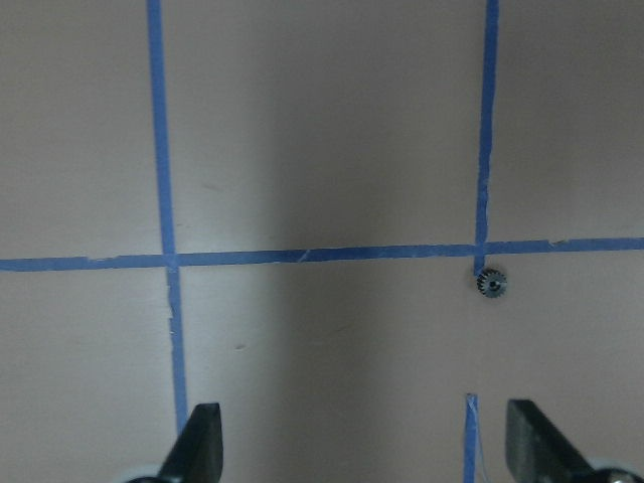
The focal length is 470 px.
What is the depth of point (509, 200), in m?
0.354
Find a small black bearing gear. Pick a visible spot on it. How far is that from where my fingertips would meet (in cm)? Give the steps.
Where the fingertips would meet: pixel (360, 410), depth ≈ 16.0 cm
Small black bearing gear: pixel (490, 281), depth ≈ 36.1 cm
Ahead = object depth − fingertip depth = 36.1 − 16.0 = 20.1 cm
Right of the fingertips ≈ 11.6 cm
Down from the fingertips ≈ -2.8 cm
Distance = √(ahead² + right² + down²) = √(20.1² + 11.6² + (-2.8)²) = 23.4 cm
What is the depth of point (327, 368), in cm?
36.7
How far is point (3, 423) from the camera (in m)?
0.363
